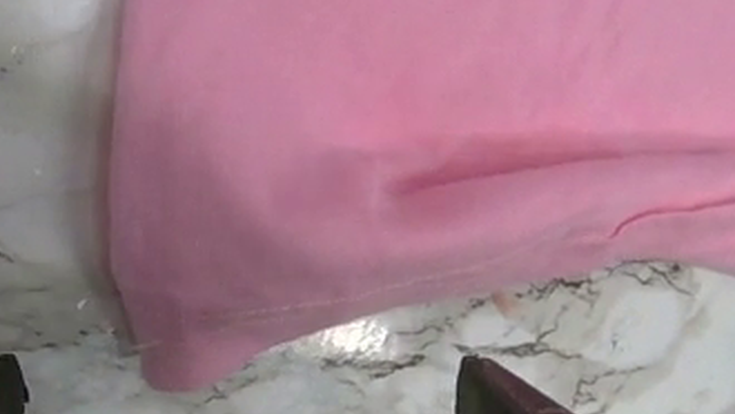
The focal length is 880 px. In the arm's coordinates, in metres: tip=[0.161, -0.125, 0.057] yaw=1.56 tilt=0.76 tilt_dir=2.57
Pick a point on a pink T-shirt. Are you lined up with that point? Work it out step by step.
Pink T-shirt: at (502, 7)
Where the gripper would land if lowered vertically: (149, 312)
Offset right in the image ≈ 0.090 m
Offset up in the image ≈ 0.064 m
Image right, in the arm's axes = (cos(yaw), sin(yaw)) = (cos(1.56), sin(1.56)) = (0.011, 1.000)
Image up, in the arm's axes = (-sin(yaw), cos(yaw)) = (-1.000, 0.011)
Move = offset right * image right + offset up * image up = 0.090 * (0.011, 1.000) + 0.064 * (-1.000, 0.011) = (-0.063, 0.091) m
New position = tip + move = (0.161, -0.125) + (-0.063, 0.091) = (0.098, -0.034) m
Distance to move = sqrt((-0.063)^2 + 0.091^2) = 0.111 m
Lined up (within 0.02 m)? 0.111 >= 0.02, so no
